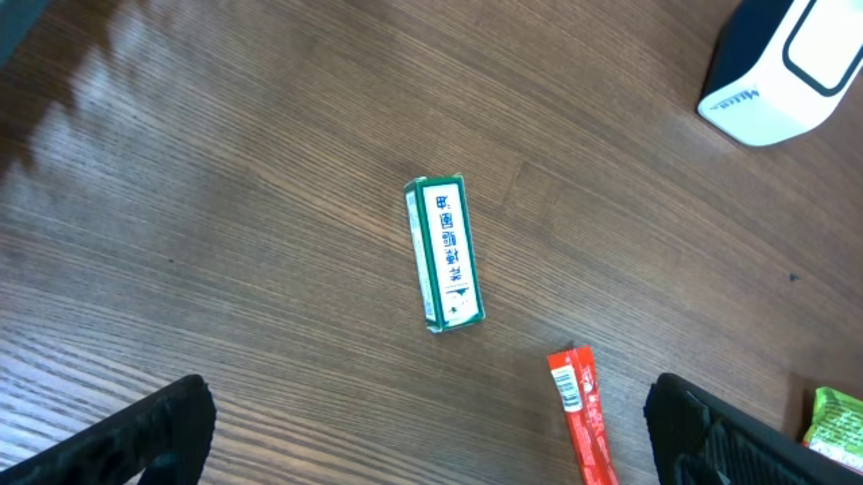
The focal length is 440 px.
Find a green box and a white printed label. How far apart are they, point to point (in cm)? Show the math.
Green box: pixel (436, 200), depth ~ 27.0 cm
White printed label: pixel (448, 228), depth ~ 27.2 cm
Offset across the image ~ 1.9 cm
Depth offset = 27.2 - 27.0 = 0.2 cm
Straight-line distance = sqrt(offset across the image**2 + depth offset**2) = sqrt(1.9**2 + 0.2**2) = 1.9 cm
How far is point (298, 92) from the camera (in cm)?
27.2
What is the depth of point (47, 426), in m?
0.225
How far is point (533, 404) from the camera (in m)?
0.320
